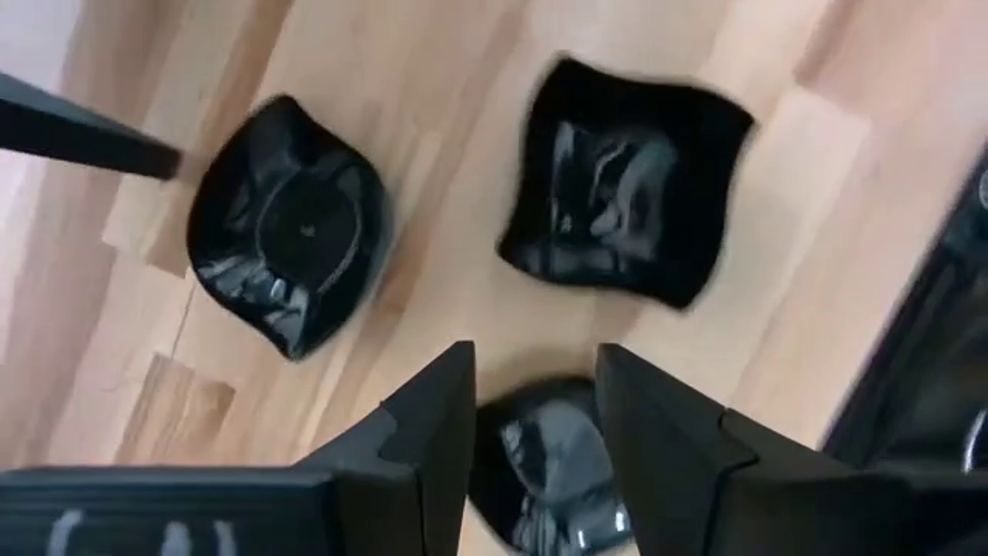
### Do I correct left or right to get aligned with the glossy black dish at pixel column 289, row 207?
left

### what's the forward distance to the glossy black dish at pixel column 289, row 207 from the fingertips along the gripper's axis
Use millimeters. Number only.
119

